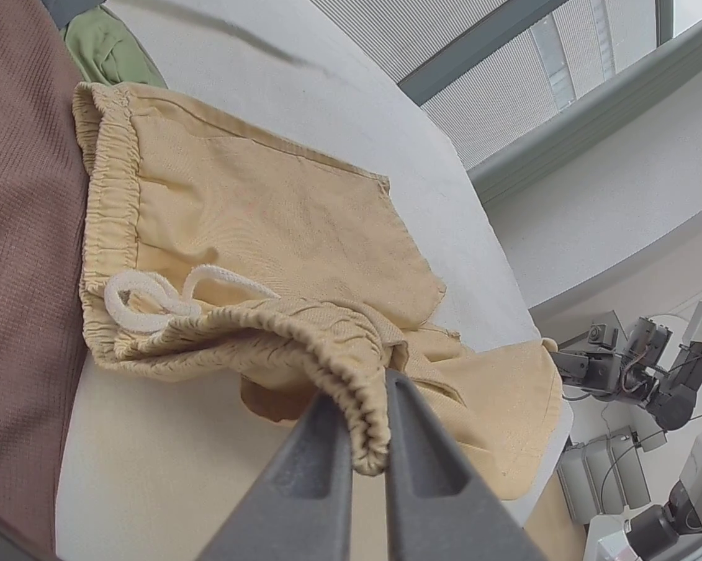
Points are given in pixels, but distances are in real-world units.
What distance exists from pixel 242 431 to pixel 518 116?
1.961 meters

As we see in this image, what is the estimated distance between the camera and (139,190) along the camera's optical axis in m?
0.163

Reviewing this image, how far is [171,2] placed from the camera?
0.278 metres

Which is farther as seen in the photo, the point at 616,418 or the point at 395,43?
the point at 616,418

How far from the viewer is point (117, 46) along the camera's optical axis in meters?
0.174

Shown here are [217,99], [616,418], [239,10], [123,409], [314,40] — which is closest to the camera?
[123,409]

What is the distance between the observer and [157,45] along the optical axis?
252mm

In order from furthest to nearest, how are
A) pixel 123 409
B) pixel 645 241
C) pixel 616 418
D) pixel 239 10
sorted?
pixel 616 418 > pixel 645 241 > pixel 239 10 > pixel 123 409

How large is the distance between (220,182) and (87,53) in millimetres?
149

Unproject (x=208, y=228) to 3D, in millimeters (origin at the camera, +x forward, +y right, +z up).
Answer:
(214, -101, 34)

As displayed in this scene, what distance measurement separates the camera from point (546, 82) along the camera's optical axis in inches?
52.35

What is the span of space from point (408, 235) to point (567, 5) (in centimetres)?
148.5

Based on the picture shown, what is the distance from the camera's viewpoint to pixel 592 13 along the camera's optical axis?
37.28 inches

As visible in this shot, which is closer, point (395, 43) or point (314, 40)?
point (314, 40)

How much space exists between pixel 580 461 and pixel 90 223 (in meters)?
2.855

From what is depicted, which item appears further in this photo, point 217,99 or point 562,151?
point 562,151

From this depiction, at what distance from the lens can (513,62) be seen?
1.205 m

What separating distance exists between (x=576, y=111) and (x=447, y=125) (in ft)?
2.698

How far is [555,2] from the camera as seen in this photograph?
89.4 cm

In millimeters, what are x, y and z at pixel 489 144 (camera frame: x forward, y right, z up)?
(1707, 840, 791)

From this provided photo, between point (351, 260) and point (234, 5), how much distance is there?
1.521ft

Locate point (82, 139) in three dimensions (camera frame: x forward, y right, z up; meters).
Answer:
(0.147, -0.165, 0.076)

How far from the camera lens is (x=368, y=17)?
39.75 inches
